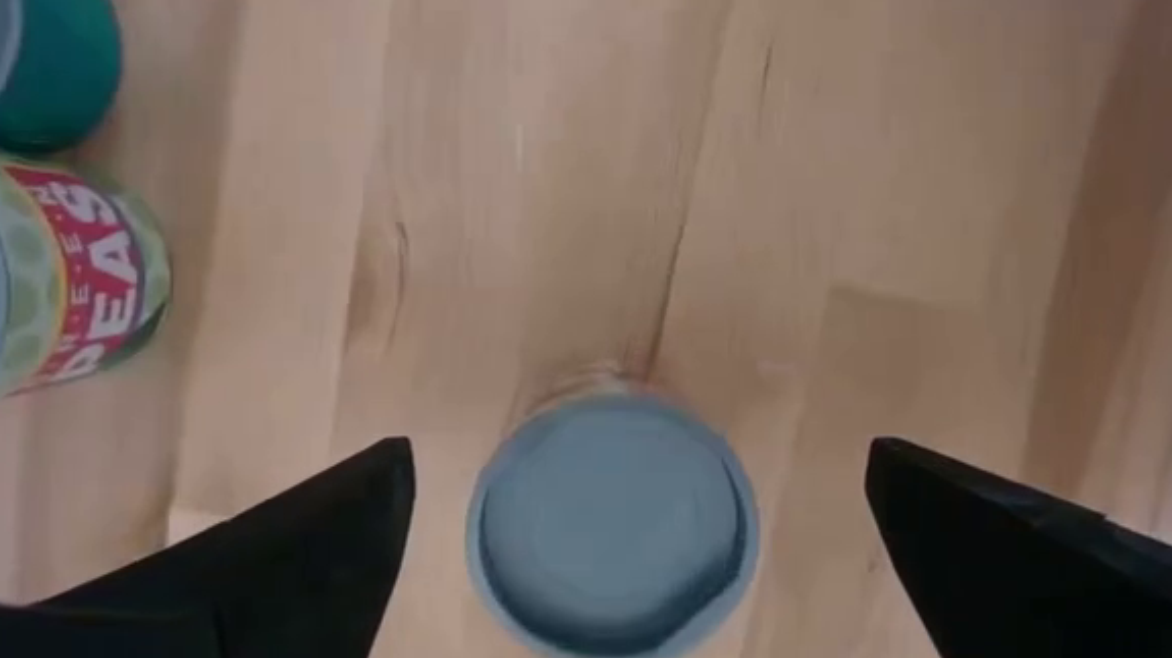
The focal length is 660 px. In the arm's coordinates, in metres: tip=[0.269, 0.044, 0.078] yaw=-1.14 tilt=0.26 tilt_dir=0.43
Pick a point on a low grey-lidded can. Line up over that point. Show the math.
Low grey-lidded can: at (614, 530)
Where the gripper would land: (638, 420)
Gap right in the picture: about -0.005 m
Gap up in the picture: about -0.025 m
Picture right, in the arm's axes = (cos(yaw), sin(yaw)) = (cos(-1.14), sin(-1.14)) = (0.418, -0.909)
Picture up, in the arm's axes = (-sin(yaw), cos(yaw)) = (0.909, 0.418)
Move = gap right * picture right + gap up * picture up = -0.005 * (0.418, -0.909) + (-0.025) * (0.909, 0.418) = (-0.025, -0.006) m
Goal = tip + move = (0.269, 0.044) + (-0.025, -0.006) = (0.244, 0.038) m
Distance to move = sqrt((-0.025)^2 + (-0.006)^2) = 0.026 m
Lined up already (within 0.02 m)? 0.026 >= 0.02, so no
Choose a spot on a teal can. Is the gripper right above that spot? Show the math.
Teal can: at (29, 27)
Where the gripper would land: (638, 420)
Gap right in the picture: about -0.145 m
Gap up in the picture: about 0.090 m
Picture right, in the arm's axes = (cos(yaw), sin(yaw)) = (cos(-1.14), sin(-1.14)) = (0.418, -0.909)
Picture up, in the arm's axes = (-sin(yaw), cos(yaw)) = (0.909, 0.418)
Move = gap right * picture right + gap up * picture up = -0.145 * (0.418, -0.909) + 0.090 * (0.909, 0.418) = (0.021, 0.169) m
Goal = tip + move = (0.269, 0.044) + (0.021, 0.169) = (0.290, 0.213) m
Distance to move = sqrt(0.021^2 + 0.169^2) = 0.170 m
Lined up (within 0.02 m)? 0.170 >= 0.02, so no
